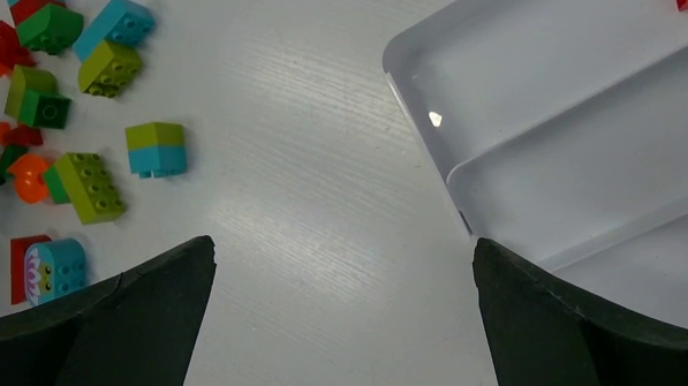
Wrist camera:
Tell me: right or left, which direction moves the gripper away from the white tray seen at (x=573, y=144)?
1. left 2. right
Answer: 1
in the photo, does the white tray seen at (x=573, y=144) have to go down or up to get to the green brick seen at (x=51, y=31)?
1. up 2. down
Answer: 1
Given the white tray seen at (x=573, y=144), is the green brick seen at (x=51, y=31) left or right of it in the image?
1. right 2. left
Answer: 2
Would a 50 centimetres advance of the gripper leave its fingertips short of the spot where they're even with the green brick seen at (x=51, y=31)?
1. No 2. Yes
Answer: 1
